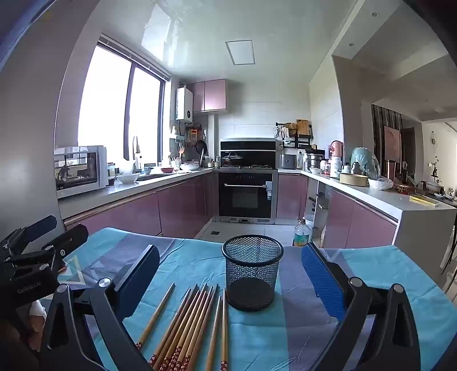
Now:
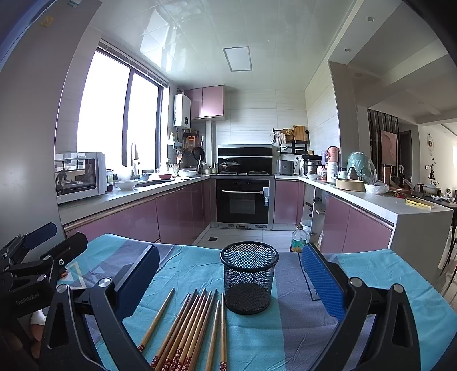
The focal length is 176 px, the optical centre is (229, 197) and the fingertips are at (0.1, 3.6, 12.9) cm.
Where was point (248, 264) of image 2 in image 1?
[251, 259]
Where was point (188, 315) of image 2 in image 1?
[188, 311]
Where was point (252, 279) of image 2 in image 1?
[255, 274]
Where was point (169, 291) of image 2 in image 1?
[169, 286]
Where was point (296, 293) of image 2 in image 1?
[300, 289]
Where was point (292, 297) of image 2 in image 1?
[296, 293]
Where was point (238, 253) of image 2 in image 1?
[241, 246]
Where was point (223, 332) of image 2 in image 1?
[224, 330]
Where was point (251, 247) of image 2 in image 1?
[254, 241]
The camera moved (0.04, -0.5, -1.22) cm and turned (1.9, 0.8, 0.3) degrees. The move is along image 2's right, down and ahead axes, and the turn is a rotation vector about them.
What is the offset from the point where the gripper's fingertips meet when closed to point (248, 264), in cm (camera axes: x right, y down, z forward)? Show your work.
In image 1: (251, 259)
Lens distortion: small
Without the rotation = (251, 259) rotated by (-1.9, -0.8, -0.3) degrees = (249, 265)
Parallax in x = 249 - 248 = 1 px, too small to triangulate
Depth ~ 27.4 cm
Right of the camera ~ 3.1 cm
Down from the camera ~ 11.1 cm
From the fingertips = (right, down, depth) - fingertips = (3.1, 11.1, 27.4) - (0.1, 3.6, 12.9) = (3.0, 7.5, 14.5) cm
If I closed now, would that point be between the fingertips? no
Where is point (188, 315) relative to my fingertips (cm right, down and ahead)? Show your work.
In image 1: (188, 311)
Lens distortion: too large to triangulate
Depth ~ 22.3 cm
Right of the camera ~ -6.4 cm
Down from the camera ~ 18.3 cm
From the fingertips = (right, down, depth) - fingertips = (-6.4, 18.3, 22.3) - (0.1, 3.6, 12.9) = (-6.5, 14.7, 9.4) cm
If I closed now, would that point be between the fingertips? no
